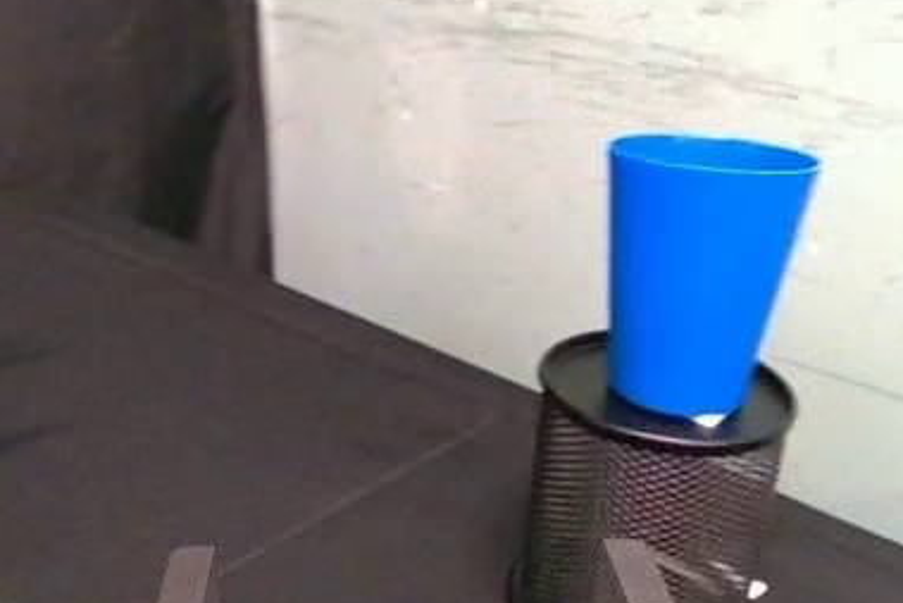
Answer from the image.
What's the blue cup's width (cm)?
5.1 cm.
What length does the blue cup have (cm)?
9.6 cm.
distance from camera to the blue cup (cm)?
27.2 cm.
